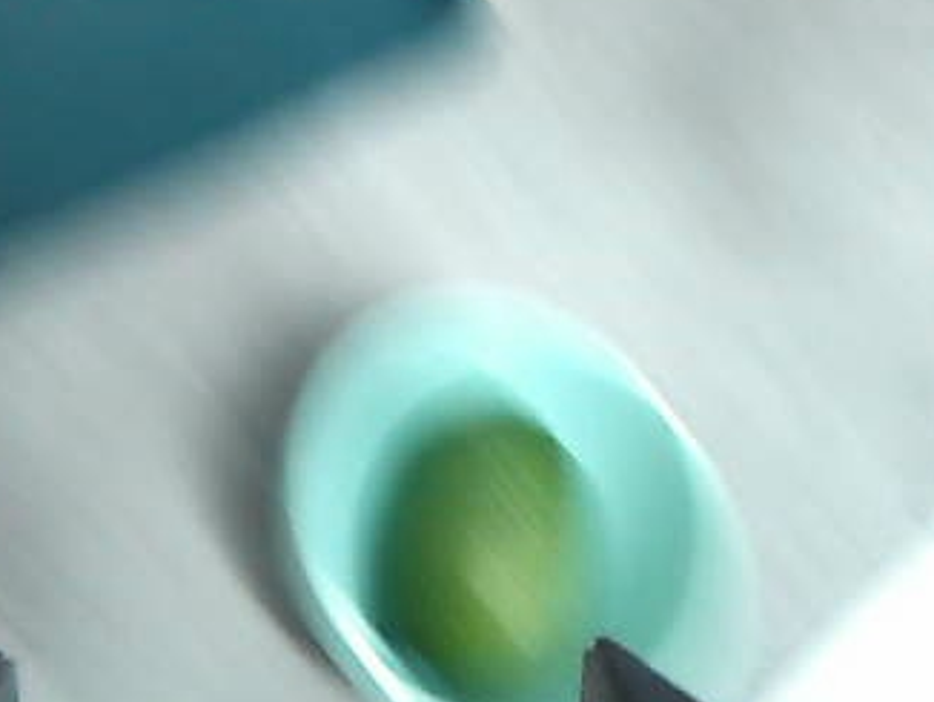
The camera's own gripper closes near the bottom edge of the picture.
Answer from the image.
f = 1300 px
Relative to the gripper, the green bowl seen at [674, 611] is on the right.
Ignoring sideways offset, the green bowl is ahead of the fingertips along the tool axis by 19.5 centimetres.
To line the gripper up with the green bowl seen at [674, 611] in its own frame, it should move 9.7 centimetres right and 10.9 centimetres down.
